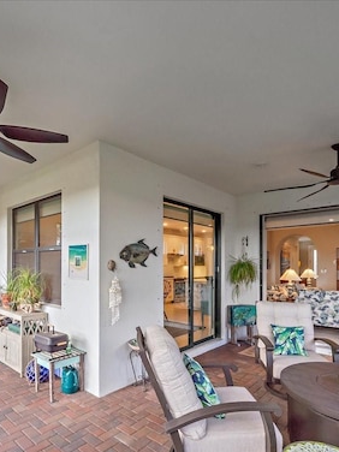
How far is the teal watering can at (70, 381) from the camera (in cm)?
345.1
